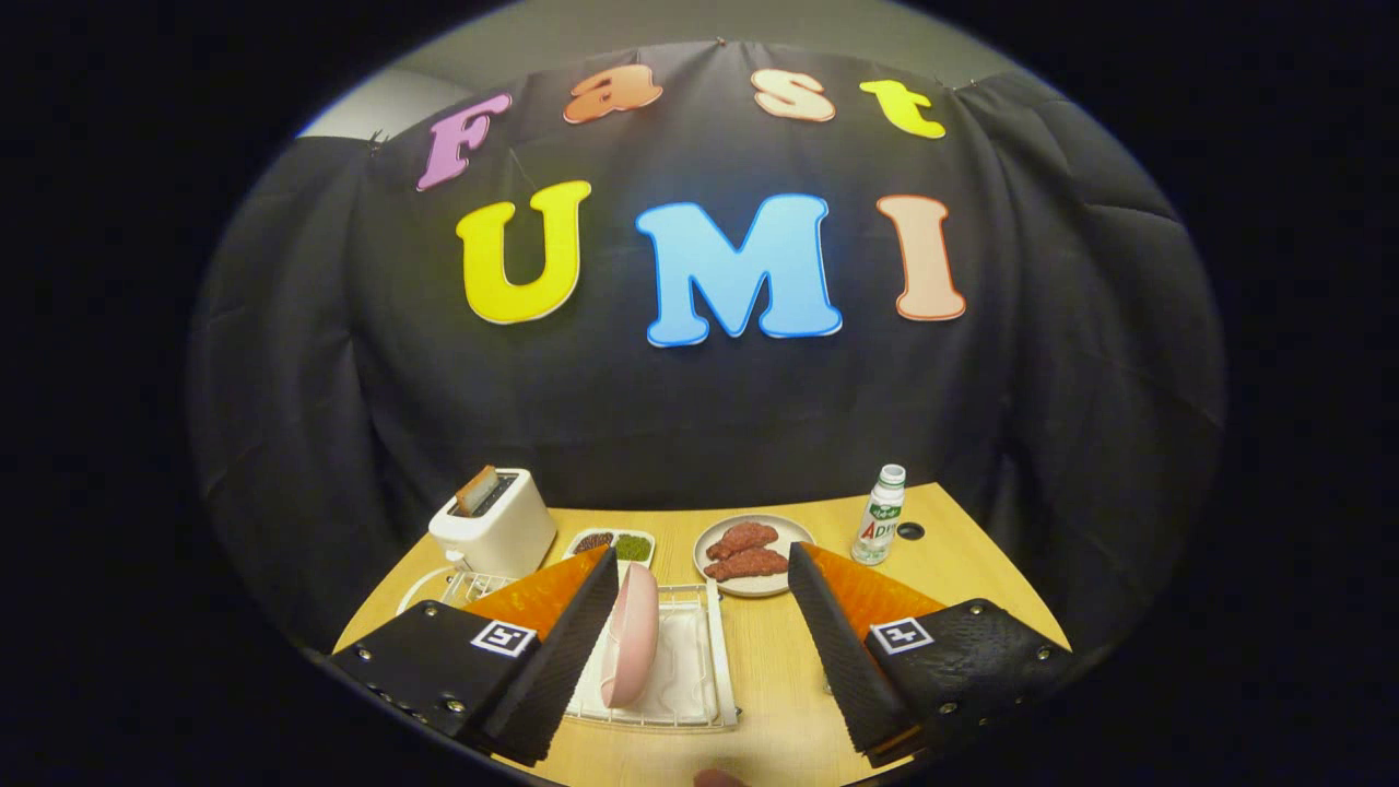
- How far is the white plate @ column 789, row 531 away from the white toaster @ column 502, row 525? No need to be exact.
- 474 millimeters.
